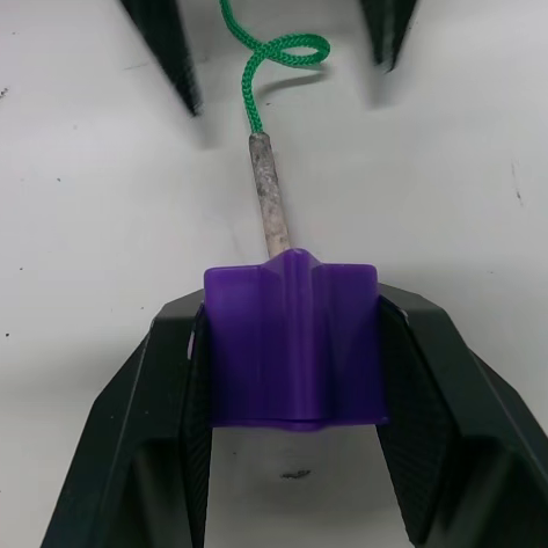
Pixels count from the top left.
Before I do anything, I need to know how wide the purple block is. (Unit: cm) 2.9
